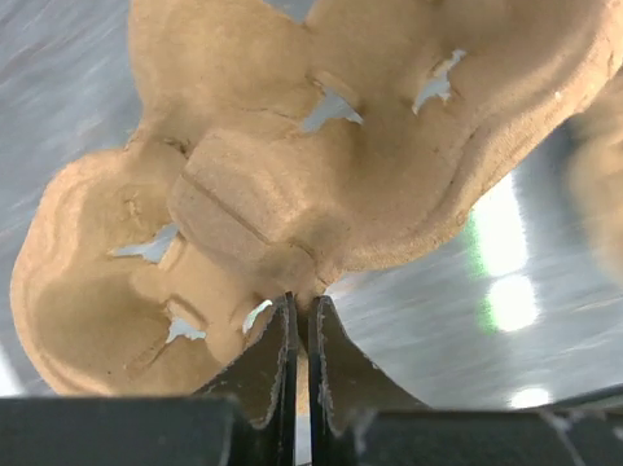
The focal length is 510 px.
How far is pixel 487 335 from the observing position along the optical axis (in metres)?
0.323

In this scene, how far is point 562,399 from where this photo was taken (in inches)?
13.20

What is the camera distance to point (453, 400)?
1.102ft

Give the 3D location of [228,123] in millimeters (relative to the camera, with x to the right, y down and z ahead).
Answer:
(-23, -30, 142)

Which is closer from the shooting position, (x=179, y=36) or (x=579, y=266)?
(x=179, y=36)

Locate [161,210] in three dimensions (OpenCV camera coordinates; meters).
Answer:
(-0.046, -0.007, 0.156)

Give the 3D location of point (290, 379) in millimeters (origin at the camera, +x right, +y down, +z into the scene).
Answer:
(-4, 26, 89)

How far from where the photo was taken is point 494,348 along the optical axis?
1.066ft

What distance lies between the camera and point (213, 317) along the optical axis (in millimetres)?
158

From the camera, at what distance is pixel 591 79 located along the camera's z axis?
11.1cm

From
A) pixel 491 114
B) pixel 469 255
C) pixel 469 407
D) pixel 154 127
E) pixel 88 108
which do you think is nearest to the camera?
pixel 491 114

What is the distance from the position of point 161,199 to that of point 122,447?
12.8cm

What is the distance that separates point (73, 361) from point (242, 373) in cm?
9.1

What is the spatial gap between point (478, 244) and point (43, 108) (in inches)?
10.39

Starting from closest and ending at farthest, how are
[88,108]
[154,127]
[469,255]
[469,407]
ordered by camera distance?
[154,127] < [88,108] < [469,255] < [469,407]

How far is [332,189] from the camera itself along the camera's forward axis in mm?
143

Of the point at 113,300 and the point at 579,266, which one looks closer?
the point at 113,300

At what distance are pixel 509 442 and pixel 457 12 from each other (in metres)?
0.130

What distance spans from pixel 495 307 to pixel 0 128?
0.313 meters

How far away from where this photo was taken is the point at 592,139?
289mm

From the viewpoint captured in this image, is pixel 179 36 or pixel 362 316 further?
pixel 362 316

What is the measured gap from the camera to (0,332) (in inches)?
12.76

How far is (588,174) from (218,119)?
0.241m
